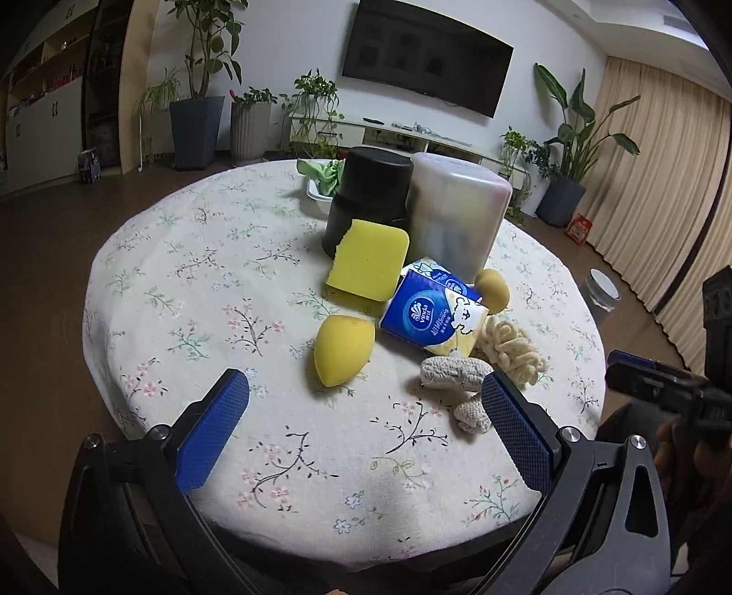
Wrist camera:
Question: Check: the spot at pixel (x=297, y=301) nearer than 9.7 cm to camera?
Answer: No.

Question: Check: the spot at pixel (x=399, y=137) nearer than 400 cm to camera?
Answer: Yes.

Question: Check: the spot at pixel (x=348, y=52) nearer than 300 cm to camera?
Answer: Yes.

